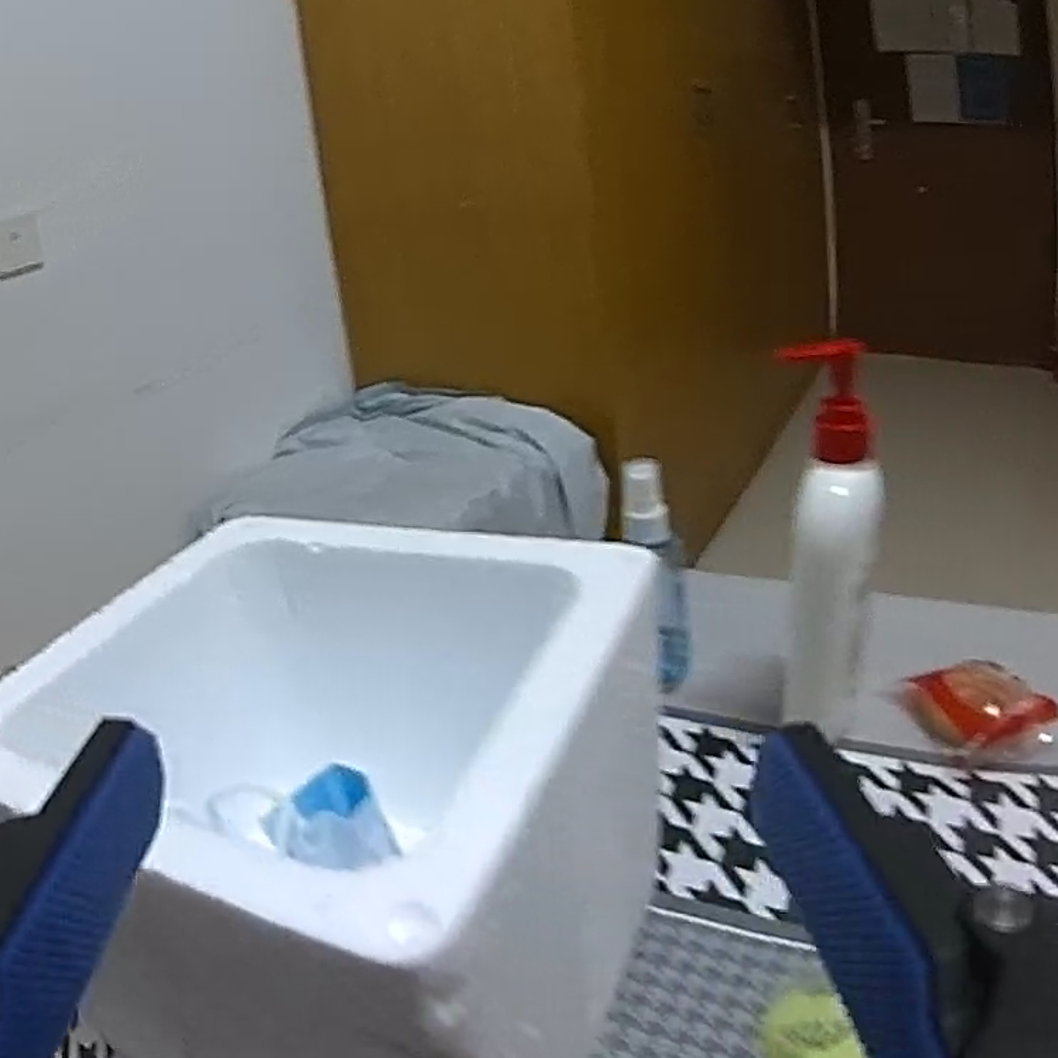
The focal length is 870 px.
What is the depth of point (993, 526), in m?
2.051
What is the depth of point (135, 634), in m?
0.286
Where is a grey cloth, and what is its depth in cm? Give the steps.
Location: (402, 456)
Opposite edges: (273, 456), (600, 463)
Apparent span = √((600 − 273)² + (463 − 456)²) = 327 px
Physical span ≈ 61.1 cm
Distance = focal length × physical span ÷ apparent span = 870 × 61.1 ÷ 327 = 162.6 cm
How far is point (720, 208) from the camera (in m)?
2.053
